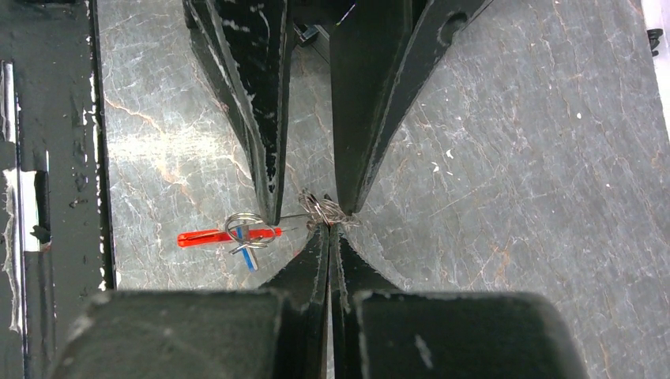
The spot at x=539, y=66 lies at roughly 43.7 cm from the camera.
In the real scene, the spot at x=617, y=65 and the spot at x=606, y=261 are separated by 27.0 cm, point to point.
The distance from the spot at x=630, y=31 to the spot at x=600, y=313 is 39.3 cm.
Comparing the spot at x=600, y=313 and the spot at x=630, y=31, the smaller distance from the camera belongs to the spot at x=600, y=313.
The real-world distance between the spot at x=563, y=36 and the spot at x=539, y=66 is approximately 6.4 cm.
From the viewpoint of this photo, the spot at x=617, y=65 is 46.9 cm away.
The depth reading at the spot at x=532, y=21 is 44.3 cm.
